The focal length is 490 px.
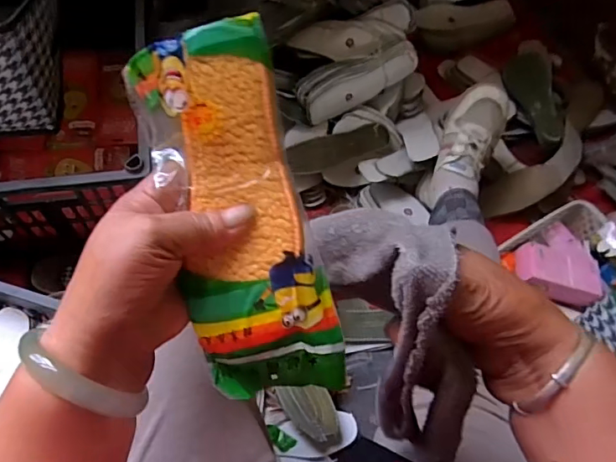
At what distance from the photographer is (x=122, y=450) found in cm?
26.2

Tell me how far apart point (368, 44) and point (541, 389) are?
82.2 centimetres

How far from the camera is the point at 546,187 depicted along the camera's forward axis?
0.97 m

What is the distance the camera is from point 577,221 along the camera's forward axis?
940 mm

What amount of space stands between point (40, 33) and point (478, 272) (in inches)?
22.97

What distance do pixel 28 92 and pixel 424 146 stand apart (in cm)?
67.5

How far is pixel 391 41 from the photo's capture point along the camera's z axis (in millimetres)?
1007

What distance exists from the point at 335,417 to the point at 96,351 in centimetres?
56.6

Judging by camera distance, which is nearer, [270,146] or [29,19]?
[270,146]

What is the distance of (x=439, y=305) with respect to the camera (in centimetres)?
25.5

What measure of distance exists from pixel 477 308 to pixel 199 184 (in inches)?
6.61

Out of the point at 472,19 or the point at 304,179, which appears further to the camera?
the point at 472,19

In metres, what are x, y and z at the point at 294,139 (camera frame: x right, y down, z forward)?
(-0.030, -0.172, 0.933)

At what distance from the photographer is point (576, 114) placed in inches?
44.90

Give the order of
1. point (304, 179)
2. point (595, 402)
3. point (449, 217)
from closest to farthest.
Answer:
1. point (595, 402)
2. point (449, 217)
3. point (304, 179)

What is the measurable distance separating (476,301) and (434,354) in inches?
1.50

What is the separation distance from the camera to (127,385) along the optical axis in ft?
0.82

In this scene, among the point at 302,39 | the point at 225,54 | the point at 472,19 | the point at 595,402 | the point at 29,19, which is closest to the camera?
the point at 225,54

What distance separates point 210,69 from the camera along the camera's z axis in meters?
0.25

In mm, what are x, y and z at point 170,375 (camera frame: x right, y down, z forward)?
(-109, 114, 372)

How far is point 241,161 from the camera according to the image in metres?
0.27

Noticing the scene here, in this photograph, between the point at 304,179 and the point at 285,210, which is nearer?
the point at 285,210

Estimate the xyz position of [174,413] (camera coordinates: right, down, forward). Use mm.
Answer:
(-105, 143, 367)
